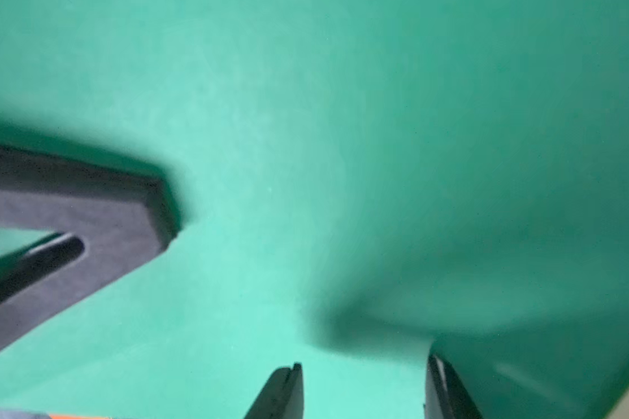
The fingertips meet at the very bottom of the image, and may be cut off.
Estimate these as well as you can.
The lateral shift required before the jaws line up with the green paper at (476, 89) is 2 cm to the right.
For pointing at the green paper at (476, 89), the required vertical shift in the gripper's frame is up.
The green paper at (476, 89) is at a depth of 7 cm.
